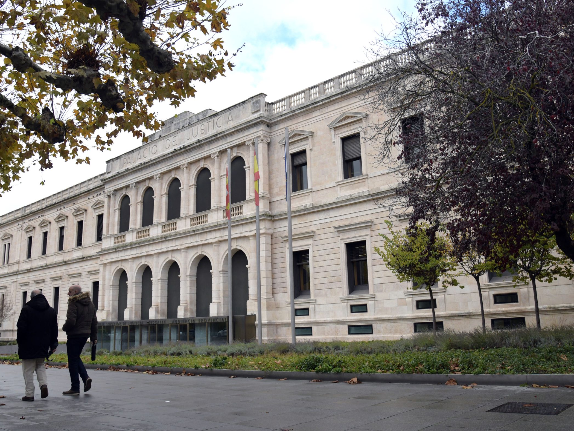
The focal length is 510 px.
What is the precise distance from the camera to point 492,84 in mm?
10288

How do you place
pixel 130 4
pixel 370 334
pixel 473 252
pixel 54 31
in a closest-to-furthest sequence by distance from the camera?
1. pixel 130 4
2. pixel 54 31
3. pixel 473 252
4. pixel 370 334

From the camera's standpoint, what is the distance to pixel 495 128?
34.4 feet

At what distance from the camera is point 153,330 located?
26533mm

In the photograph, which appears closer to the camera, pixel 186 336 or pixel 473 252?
pixel 473 252

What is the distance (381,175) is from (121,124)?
53.2 feet

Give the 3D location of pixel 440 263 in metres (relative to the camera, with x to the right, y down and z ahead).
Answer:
(5.27, 1.65, 17.86)

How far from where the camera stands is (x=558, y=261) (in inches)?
621

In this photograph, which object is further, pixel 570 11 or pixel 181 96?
pixel 570 11

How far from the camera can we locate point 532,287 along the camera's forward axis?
18026 millimetres

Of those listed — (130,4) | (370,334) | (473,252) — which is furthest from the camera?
(370,334)

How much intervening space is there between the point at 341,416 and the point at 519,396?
302cm

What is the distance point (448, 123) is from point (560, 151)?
7.97 feet

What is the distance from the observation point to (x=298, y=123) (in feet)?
87.4

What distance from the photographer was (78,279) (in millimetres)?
40144

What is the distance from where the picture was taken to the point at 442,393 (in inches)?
335

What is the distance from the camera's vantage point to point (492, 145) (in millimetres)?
10503

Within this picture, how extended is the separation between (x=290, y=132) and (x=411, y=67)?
14940 millimetres

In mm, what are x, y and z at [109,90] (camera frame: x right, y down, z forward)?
(-2715, -1911, 7737)

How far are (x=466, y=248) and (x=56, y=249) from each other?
3999 cm

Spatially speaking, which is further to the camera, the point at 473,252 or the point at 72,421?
the point at 473,252

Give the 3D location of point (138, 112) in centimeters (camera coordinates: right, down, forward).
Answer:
(-251, -173, 858)

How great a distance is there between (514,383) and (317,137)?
18.2 metres
